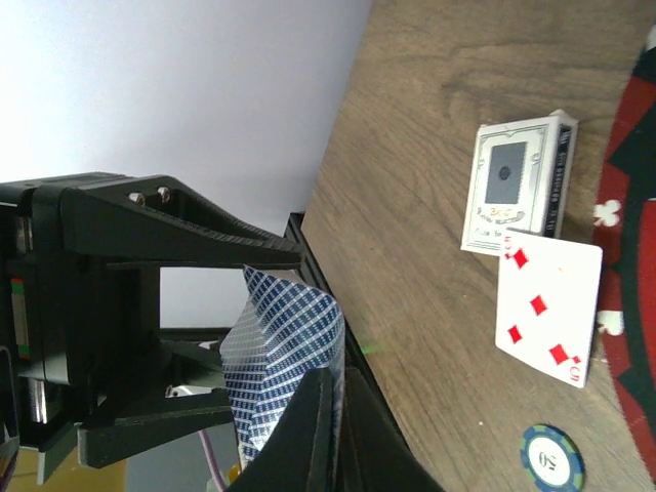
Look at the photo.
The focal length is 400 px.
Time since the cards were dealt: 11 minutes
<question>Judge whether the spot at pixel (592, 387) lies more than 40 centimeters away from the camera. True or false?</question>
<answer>False.</answer>
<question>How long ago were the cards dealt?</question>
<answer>11 minutes ago.</answer>
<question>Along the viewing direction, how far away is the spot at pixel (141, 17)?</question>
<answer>48.1 centimeters.</answer>
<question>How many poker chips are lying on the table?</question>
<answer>Just one.</answer>
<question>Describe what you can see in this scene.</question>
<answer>A black gripper holds a bent, blue-and-white patterned item beside a wood-grain tabletop. On the table are a small white card box, a face-up playing card with red diamonds, and a blue poker chip. A red, black and green surface with white club symbols runs along the right edge.</answer>
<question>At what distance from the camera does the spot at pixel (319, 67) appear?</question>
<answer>58.0 centimeters.</answer>
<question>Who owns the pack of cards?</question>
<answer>The photo can't tell me that.</answer>
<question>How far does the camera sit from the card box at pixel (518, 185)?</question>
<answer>25.5 centimeters.</answer>
